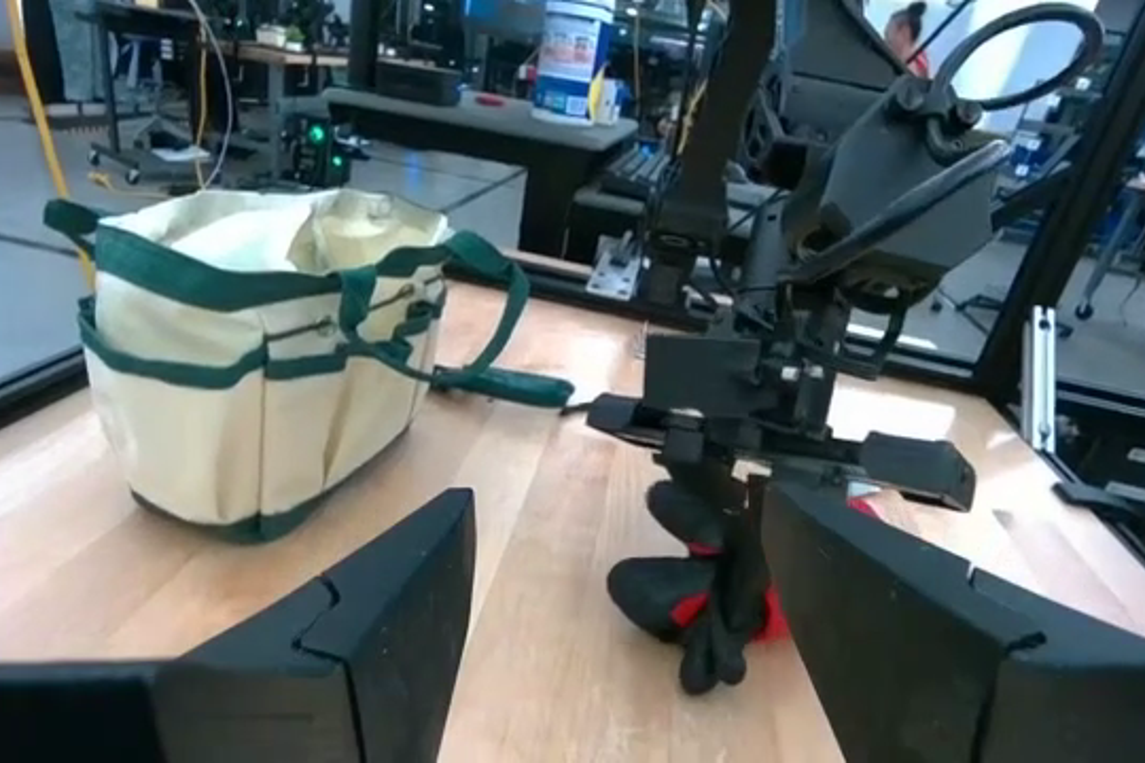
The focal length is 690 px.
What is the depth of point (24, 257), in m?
2.790
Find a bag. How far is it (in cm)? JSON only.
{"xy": [249, 338], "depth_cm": 29.0}
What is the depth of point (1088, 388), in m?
0.728
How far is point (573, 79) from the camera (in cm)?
108.3
